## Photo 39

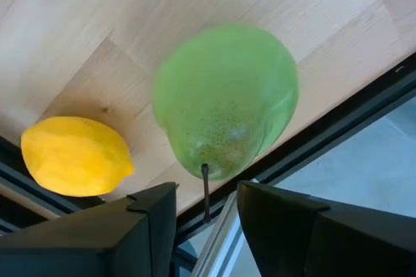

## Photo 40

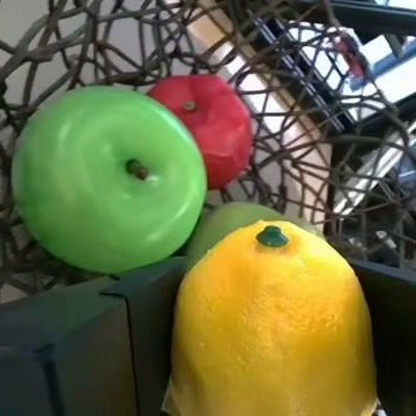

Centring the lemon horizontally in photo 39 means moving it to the right.
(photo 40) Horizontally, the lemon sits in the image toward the right.
